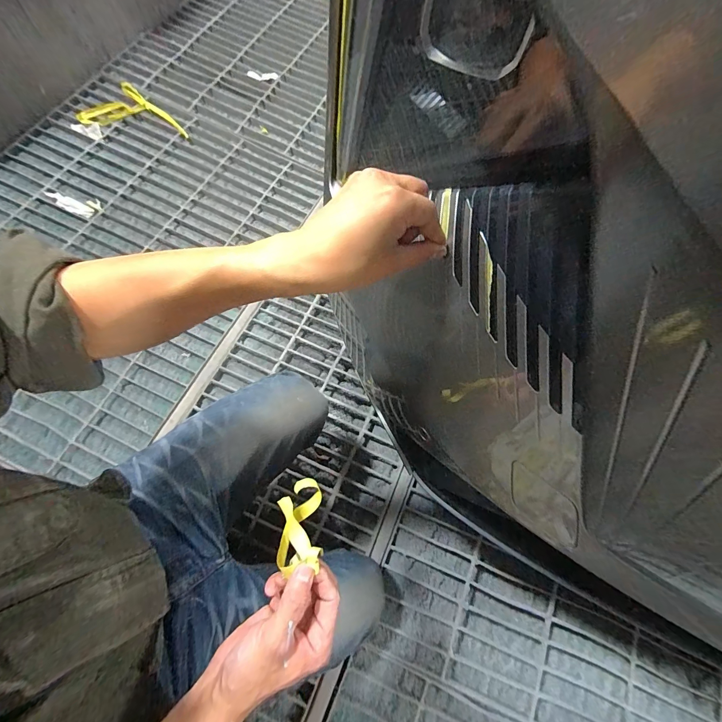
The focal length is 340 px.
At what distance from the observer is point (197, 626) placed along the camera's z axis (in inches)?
17.27

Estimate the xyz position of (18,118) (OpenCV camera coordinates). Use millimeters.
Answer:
(-1035, -731, 1042)

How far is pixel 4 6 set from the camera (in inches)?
36.69

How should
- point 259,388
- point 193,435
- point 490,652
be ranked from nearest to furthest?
point 193,435
point 259,388
point 490,652

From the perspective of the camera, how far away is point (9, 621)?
0.22 m

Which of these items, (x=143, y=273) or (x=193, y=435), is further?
(x=193, y=435)

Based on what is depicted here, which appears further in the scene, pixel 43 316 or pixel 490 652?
pixel 490 652

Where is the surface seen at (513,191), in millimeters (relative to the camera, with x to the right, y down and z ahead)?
(108, -121, 245)

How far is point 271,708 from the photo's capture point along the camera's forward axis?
660 millimetres

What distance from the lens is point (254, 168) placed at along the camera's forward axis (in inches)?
46.75

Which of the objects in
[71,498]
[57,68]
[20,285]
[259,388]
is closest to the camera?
[20,285]

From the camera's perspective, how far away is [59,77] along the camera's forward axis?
1.09 m

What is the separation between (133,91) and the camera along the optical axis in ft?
3.98

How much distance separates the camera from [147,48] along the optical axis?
4.215 feet

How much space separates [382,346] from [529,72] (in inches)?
19.03

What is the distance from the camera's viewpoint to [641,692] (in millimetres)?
719

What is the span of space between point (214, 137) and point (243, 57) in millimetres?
423

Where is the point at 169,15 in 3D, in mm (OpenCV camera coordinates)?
(-748, -1348, 1347)

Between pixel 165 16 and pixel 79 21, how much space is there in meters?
0.36

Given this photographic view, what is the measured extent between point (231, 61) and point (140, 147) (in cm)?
53.9

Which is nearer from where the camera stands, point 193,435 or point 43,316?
point 43,316

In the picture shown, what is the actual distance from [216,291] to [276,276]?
0.05 m

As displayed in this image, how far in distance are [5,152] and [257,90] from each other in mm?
825
